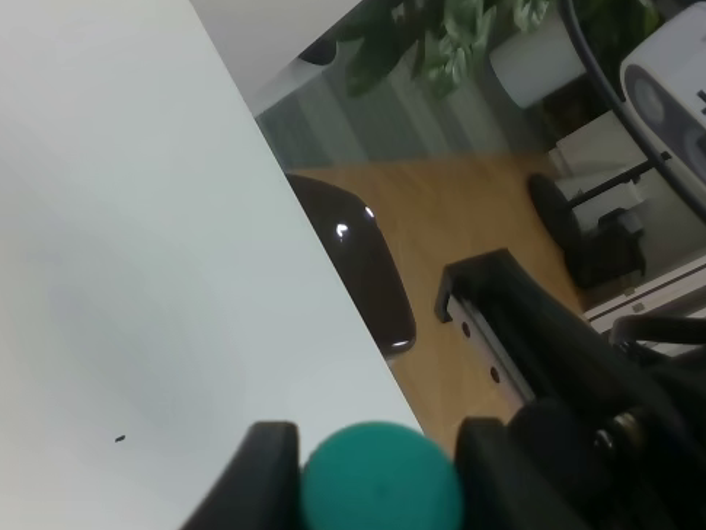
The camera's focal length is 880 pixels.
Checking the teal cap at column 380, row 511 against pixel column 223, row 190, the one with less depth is the teal cap at column 380, row 511.
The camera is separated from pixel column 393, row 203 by 269 cm.
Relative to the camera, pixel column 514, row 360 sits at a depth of 22 cm.
